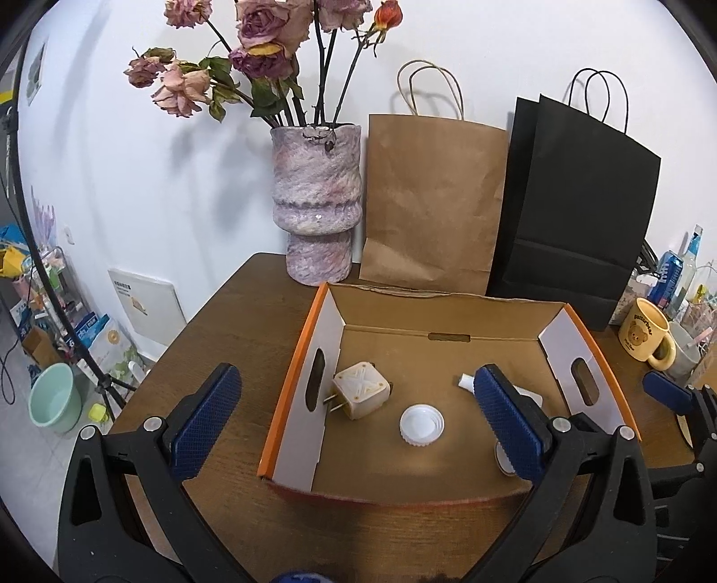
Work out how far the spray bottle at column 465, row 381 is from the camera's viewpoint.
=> Somewhere near 0.259 m.
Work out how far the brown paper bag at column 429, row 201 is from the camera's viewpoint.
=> Somewhere near 0.366 m.
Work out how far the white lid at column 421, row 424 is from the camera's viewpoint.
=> Somewhere near 0.223 m.
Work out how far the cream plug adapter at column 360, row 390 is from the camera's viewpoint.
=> Somewhere near 0.237 m.
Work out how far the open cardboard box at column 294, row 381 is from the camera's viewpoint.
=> Somewhere near 0.201 m.
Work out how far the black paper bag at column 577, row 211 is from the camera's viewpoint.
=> Somewhere near 0.276 m.
